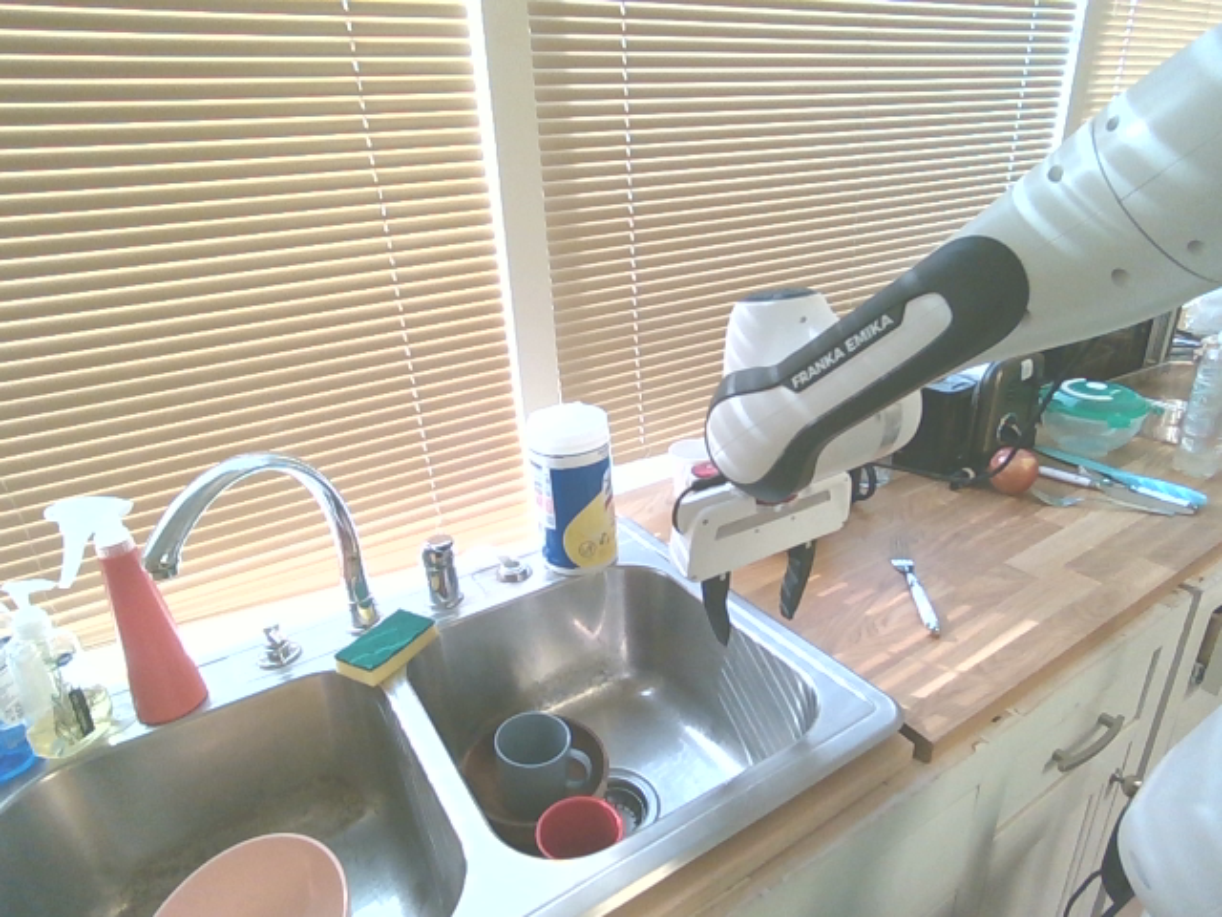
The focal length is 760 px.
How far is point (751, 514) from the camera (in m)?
0.710
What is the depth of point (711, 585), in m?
0.738
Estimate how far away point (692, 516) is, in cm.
67.9
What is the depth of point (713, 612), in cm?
75.9
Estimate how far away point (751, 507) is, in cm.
70.3
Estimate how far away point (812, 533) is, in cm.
75.8
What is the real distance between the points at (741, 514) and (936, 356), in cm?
29.7
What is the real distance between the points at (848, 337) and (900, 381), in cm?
4.2
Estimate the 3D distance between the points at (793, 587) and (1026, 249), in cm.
45.9
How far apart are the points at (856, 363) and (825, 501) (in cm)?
30.8
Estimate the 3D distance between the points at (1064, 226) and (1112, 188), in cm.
2.6
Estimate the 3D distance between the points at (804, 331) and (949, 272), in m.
0.200
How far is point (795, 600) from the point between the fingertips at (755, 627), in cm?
5.0
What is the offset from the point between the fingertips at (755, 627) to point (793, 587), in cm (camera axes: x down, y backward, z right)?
-4.3, 0.6, 3.9
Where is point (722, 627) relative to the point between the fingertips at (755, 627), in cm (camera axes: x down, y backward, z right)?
-0.9, 4.1, -4.0
